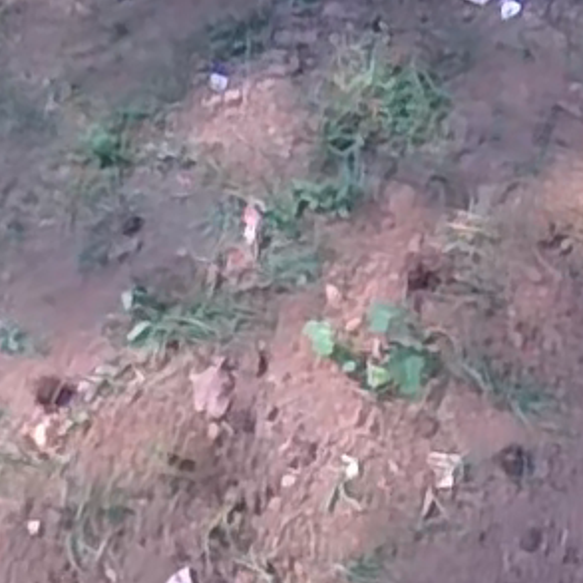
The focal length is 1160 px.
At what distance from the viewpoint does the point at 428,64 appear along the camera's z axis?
68.39 inches

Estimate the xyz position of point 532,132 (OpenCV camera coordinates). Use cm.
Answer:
(34.2, -22.6, 164.5)

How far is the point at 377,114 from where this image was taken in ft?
5.449

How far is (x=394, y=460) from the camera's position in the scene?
52.70 inches

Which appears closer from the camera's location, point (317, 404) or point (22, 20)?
point (317, 404)

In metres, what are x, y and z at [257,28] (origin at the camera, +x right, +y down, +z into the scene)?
(-0.049, -0.401, 1.839)

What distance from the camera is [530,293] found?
1447mm

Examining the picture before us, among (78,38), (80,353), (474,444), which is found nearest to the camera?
(474,444)

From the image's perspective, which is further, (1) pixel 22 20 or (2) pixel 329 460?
(1) pixel 22 20

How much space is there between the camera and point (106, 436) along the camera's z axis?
4.699 feet

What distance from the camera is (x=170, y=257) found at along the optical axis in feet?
5.296

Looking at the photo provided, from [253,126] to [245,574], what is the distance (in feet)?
2.329

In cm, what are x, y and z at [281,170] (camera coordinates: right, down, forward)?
(-1.2, -16.9, 166.6)

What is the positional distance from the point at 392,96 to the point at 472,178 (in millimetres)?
168

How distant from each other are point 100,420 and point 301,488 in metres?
0.277

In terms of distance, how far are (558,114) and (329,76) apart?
33.7cm

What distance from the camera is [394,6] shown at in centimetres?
181.1

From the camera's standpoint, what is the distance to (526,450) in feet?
4.275

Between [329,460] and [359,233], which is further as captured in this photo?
[359,233]

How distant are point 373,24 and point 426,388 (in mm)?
664

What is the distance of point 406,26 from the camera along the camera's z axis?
5.867 ft

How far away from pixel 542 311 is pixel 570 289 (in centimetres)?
5.2

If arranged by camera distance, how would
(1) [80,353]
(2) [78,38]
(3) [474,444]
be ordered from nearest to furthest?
(3) [474,444], (1) [80,353], (2) [78,38]
